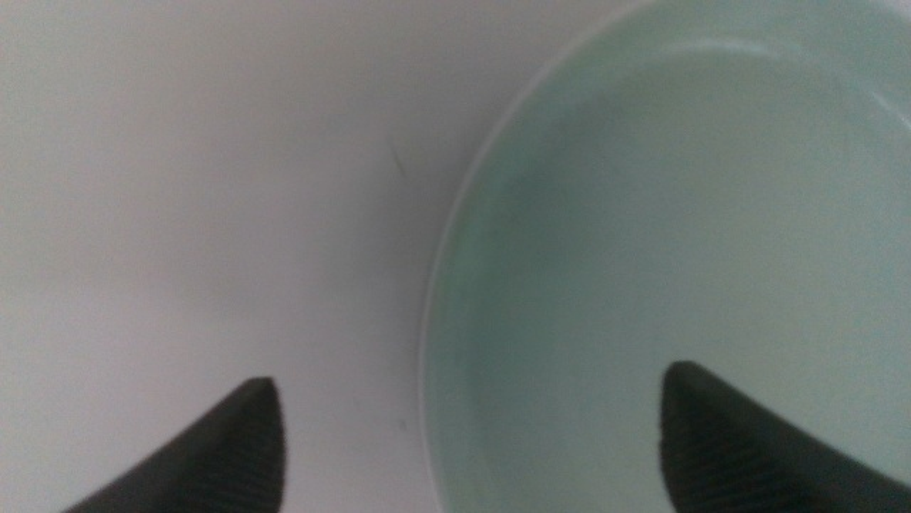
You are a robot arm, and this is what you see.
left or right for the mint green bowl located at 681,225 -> right
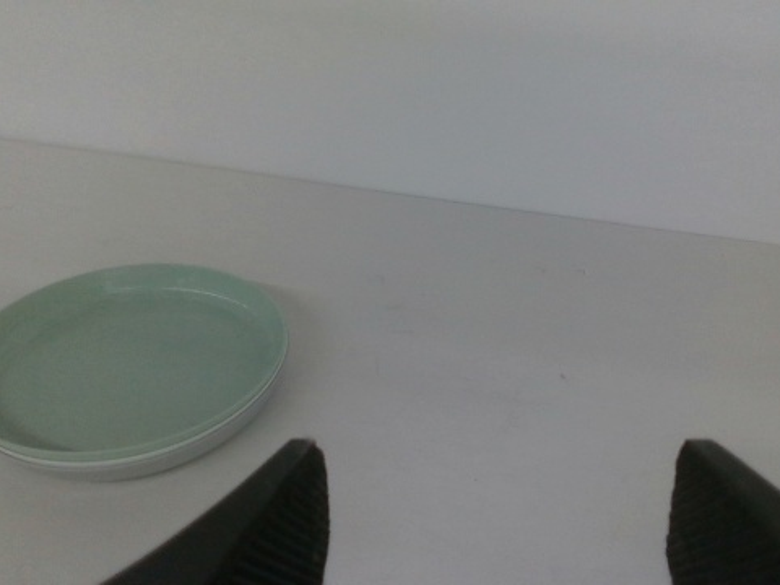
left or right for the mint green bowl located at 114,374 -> left
